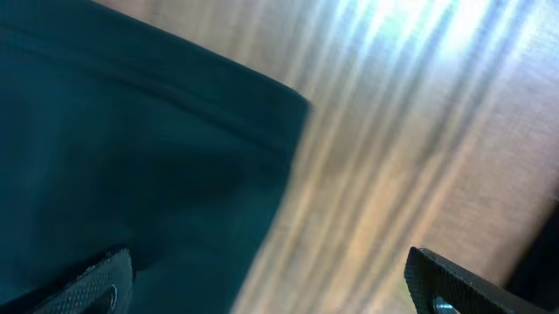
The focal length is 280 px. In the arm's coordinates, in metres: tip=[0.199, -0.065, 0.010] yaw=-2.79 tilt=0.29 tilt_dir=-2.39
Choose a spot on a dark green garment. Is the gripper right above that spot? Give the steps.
Dark green garment: pixel (150, 131)
Going straight down, the gripper lands at: (261, 224)
Error right in the picture ≈ -0.037 m
Error up in the picture ≈ 0.041 m
Picture right, in the arm's axes = (cos(yaw), sin(yaw)) = (cos(-2.79), sin(-2.79)) = (-0.939, -0.344)
Picture up, in the arm's axes = (-sin(yaw), cos(yaw)) = (0.344, -0.939)
Move = error right · picture right + error up · picture up = -0.037 · (-0.939, -0.344) + 0.041 · (0.344, -0.939) = (0.049, -0.026) m
Target = tip + move = (0.199, -0.065) + (0.049, -0.026) = (0.248, -0.091) m
Length of the move = √(0.049² + (-0.026)²) = 0.055 m
Lined up (within 0.02 m)? 0.055 ≥ 0.02, so no
